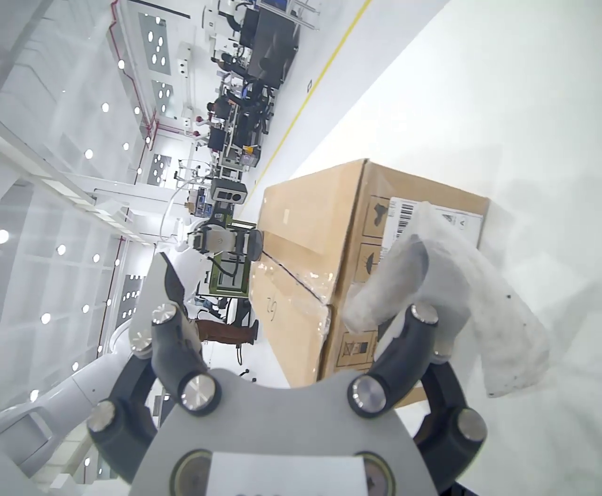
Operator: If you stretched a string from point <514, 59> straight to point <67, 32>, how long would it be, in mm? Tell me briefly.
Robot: Taking depth into account, point <514, 59> and point <67, 32> are 5949 mm apart.
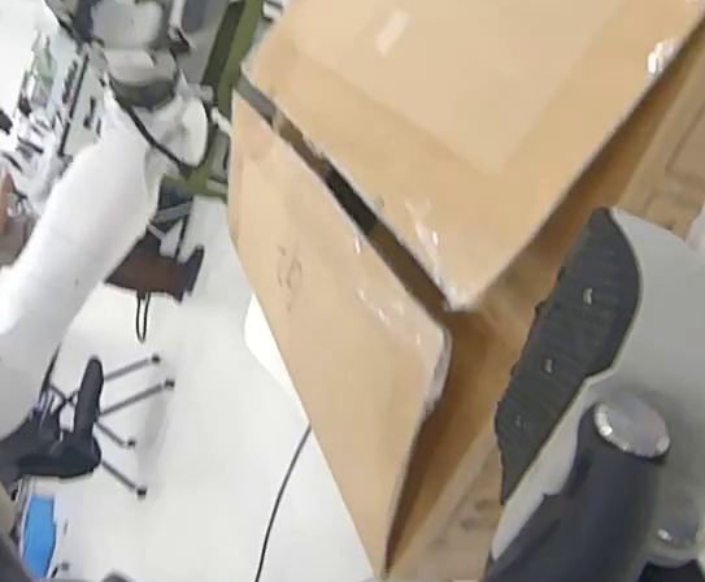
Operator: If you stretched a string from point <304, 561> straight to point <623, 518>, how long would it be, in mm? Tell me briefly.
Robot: Taking depth into account, point <304, 561> and point <623, 518> are 1958 mm apart.
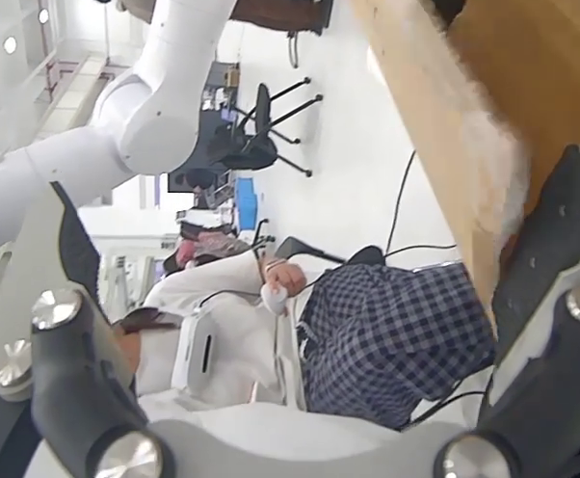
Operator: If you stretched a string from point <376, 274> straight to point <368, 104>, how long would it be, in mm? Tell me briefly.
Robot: Taking depth into account, point <376, 274> and point <368, 104> are 1559 mm apart.
